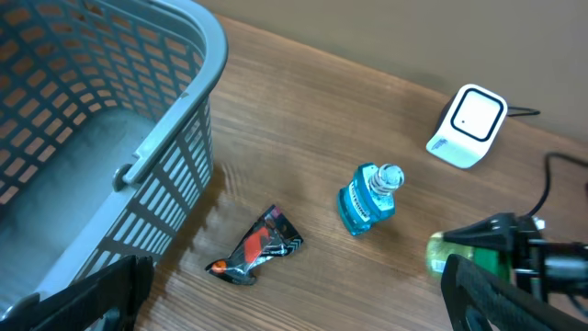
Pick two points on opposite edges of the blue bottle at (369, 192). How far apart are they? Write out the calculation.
Actual size ≈ 7.2 cm
Edge pixels: (356, 170), (385, 218)
Size in pixels = √((385 - 356)² + (218 - 170)²) = 56 px
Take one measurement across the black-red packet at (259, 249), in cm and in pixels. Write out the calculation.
Actual size ≈ 12.5 cm
Edge pixels: (227, 281), (289, 222)
Size in pixels = √((289 - 227)² + (281 - 222)²) = 86 px
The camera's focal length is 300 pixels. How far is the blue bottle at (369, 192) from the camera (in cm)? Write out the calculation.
Distance = focal length · actual size / size in pixels = 300 · 7.2 / 56 = 38.6 cm
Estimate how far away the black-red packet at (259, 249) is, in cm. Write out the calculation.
Distance = focal length · actual size / size in pixels = 300 · 12.5 / 86 = 43.6 cm
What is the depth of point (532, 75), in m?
0.54
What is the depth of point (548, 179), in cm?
56.9
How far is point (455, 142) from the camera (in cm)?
51.8
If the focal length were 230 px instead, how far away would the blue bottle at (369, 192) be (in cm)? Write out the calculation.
Distance = focal length · actual size / size in pixels = 230 · 7.2 / 56 = 29.6 cm
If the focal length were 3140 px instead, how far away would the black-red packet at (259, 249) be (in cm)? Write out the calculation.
Distance = focal length · actual size / size in pixels = 3140 · 12.5 / 86 = 456.4 cm
